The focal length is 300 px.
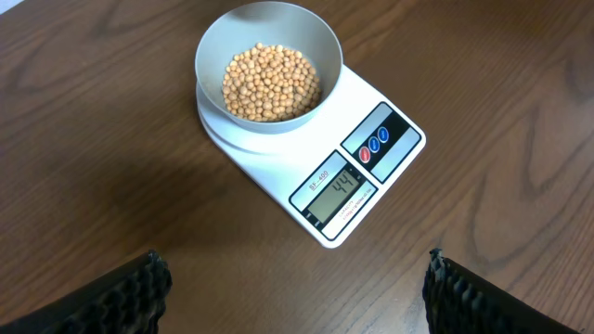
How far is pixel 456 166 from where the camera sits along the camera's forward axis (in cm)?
30.9

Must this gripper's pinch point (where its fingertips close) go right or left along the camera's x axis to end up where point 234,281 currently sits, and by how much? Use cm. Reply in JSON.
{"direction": "left", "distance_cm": 5.7}

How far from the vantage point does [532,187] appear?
30.4 centimetres

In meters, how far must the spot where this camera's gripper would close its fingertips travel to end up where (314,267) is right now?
0.189

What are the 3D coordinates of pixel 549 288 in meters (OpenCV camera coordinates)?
(0.230, 0.111, 0.274)

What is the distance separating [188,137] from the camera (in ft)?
1.021

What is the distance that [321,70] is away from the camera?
0.283 meters

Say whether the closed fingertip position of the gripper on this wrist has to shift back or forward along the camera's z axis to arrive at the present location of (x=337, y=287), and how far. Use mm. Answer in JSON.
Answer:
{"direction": "forward", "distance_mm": 174}

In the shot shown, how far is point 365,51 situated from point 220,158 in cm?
20.7

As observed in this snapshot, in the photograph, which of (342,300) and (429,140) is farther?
(429,140)

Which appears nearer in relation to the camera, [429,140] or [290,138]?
[290,138]

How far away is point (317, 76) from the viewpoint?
0.938 ft

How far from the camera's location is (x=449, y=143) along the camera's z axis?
318mm

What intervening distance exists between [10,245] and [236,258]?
8.12 inches

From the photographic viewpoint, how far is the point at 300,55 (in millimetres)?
294

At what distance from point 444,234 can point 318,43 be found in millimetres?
215

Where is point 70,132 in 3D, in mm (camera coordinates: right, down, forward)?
(-238, -37, 310)

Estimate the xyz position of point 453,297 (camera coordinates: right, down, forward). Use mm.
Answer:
(42, 36, 82)

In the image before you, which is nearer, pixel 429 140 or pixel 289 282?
pixel 289 282

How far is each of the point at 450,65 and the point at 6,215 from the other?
19.15 inches

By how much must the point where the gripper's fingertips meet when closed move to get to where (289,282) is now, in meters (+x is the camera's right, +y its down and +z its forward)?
(-0.008, 0.069, 0.174)

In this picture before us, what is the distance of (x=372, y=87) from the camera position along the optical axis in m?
0.336

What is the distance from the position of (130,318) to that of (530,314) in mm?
97

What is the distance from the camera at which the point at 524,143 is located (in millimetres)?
320

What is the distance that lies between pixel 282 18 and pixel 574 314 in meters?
0.374
